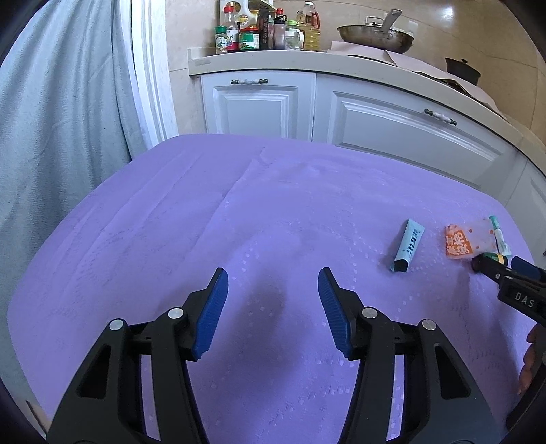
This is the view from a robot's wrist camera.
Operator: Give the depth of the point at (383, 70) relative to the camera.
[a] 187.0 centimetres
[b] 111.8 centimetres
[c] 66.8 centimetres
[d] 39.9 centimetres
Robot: [d]
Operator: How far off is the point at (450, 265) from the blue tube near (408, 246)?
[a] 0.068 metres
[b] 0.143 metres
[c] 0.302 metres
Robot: [a]
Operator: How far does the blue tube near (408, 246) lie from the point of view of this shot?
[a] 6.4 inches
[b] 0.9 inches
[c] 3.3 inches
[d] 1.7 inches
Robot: [a]
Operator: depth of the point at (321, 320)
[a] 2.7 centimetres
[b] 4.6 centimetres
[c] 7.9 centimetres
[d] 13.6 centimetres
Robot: [d]
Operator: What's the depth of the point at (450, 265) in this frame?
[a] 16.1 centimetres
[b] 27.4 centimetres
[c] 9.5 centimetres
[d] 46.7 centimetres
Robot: [a]
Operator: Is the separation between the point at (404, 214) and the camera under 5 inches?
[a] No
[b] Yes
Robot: [a]
